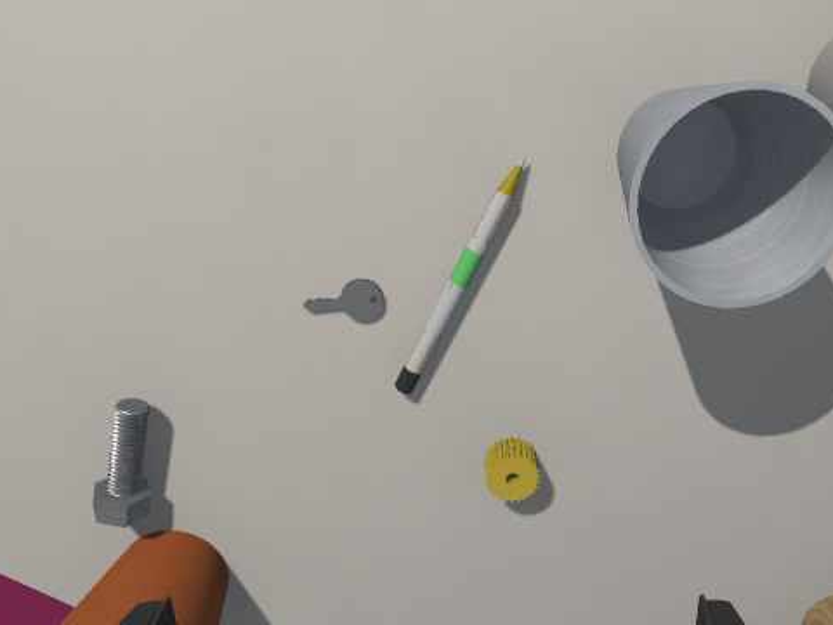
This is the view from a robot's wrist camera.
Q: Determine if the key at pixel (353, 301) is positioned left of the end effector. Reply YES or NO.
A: YES
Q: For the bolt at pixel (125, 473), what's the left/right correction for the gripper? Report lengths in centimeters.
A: The TCP must translate sideways to align with the bolt at pixel (125, 473), by 18.6 centimetres left.
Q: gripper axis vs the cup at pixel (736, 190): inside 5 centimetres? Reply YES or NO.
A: NO
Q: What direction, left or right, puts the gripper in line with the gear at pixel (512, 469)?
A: To grasp the gear at pixel (512, 469), the jaws have to slide right.
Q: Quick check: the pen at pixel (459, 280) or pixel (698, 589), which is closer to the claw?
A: Of the pen at pixel (459, 280) and pixel (698, 589), the one closer to the gripper's fingertips is the pen at pixel (459, 280).
